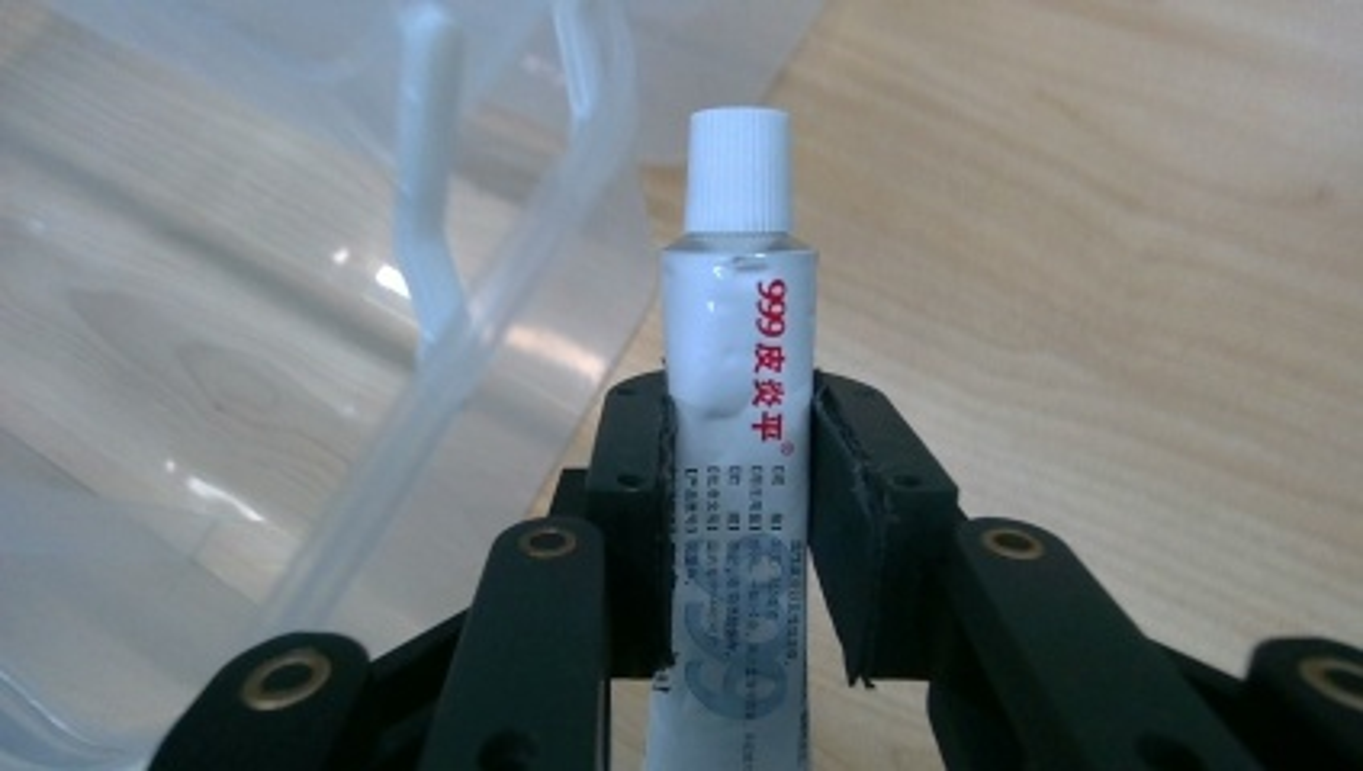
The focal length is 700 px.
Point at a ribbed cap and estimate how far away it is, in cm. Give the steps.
Pixel: (740, 136)
Edge pixels: (737, 107), (737, 232)
Span in pixels = 232 − 107 = 125 px
Physical span ≈ 1.6 cm
Distance = focal length × physical span / span in pixels = 700 × 1.6 / 125 = 9.0 cm
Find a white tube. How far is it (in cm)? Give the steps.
Pixel: (731, 695)
Edge pixels: (679, 439), (808, 442)
Span in pixels = √((808 − 679)² + (442 − 439)²) = 129 px
Physical span ≈ 1.7 cm
Distance = focal length × physical span / span in pixels = 700 × 1.7 / 129 = 9.2 cm
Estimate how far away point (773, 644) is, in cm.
9.3
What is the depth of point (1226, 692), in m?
0.062
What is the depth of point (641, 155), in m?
0.262
